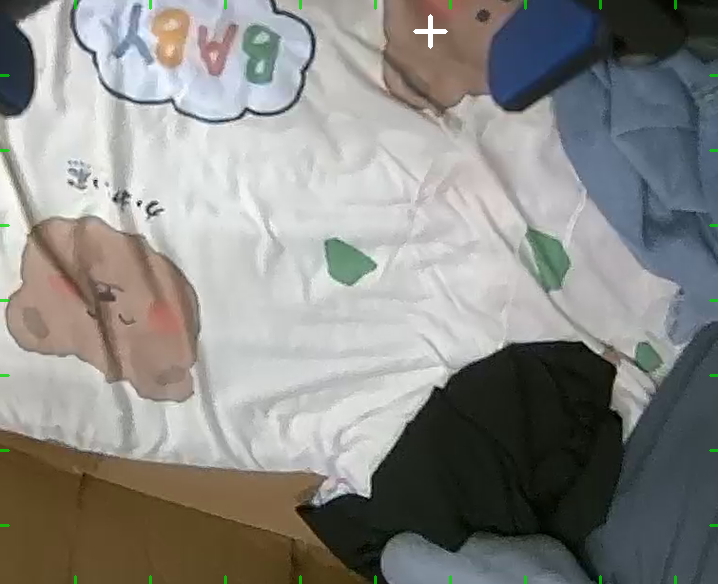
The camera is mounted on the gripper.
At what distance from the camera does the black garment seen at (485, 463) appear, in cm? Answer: 65.6
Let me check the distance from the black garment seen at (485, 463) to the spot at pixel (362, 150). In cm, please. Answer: 32.5
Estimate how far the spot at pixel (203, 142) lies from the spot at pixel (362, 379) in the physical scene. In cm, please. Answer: 27.3
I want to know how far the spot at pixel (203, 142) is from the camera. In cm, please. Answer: 50.4
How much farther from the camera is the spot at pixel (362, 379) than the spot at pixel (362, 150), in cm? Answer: 13.6
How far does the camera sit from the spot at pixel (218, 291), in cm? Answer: 58.5
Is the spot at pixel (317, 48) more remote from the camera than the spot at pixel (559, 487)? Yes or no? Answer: no
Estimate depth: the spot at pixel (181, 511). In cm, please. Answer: 79.3
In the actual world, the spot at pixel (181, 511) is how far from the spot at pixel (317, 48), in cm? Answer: 57.1
